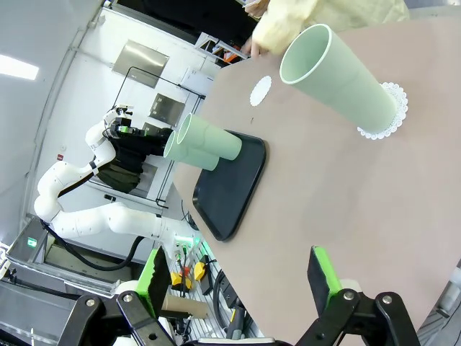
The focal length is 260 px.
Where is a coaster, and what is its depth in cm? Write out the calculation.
Location: (261, 91)
Opposite edges: (251, 104), (270, 76)
Size in pixels = sqrt((270 - 251)^2 + (104 - 76)^2) = 34 px
True size: about 9.6 cm
Depth = focal length * true size / size in pixels = 260 * 9.6 / 34 = 73.4 cm
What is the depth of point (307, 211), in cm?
41.4
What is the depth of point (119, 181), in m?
3.972
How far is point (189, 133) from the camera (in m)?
0.619
